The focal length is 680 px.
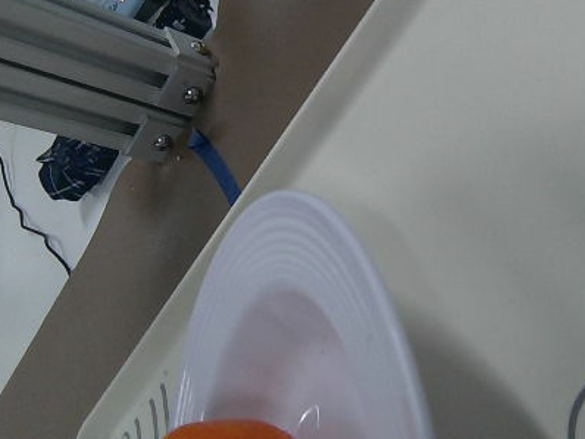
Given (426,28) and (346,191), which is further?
(346,191)

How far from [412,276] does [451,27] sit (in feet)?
0.302

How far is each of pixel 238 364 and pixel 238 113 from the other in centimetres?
13.5

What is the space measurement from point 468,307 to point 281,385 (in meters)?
0.074

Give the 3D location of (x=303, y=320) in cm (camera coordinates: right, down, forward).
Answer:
(0.4, 3.4, 22.8)

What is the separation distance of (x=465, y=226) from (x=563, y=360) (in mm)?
55

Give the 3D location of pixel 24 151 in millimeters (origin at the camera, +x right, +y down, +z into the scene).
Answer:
(-339, -86, 891)

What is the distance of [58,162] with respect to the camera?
2.227ft

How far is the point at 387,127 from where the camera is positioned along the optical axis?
0.260 meters

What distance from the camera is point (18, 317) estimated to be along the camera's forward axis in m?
0.800

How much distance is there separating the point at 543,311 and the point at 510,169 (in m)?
0.047

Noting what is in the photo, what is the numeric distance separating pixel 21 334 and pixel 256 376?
603 millimetres

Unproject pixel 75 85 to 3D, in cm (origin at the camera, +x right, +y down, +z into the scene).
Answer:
(-10.5, -6.5, 33.9)

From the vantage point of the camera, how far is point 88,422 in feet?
1.241

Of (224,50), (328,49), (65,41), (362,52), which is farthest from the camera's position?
(224,50)

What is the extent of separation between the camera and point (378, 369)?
0.495 feet

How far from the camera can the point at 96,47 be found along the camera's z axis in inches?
12.96

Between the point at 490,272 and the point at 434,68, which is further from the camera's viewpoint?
the point at 434,68

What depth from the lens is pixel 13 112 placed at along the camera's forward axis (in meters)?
0.331

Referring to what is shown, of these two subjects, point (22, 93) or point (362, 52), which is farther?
point (22, 93)

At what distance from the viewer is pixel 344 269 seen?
176 millimetres

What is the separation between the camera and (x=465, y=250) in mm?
223

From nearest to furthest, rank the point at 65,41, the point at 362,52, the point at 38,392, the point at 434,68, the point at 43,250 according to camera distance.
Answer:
the point at 434,68, the point at 362,52, the point at 65,41, the point at 38,392, the point at 43,250
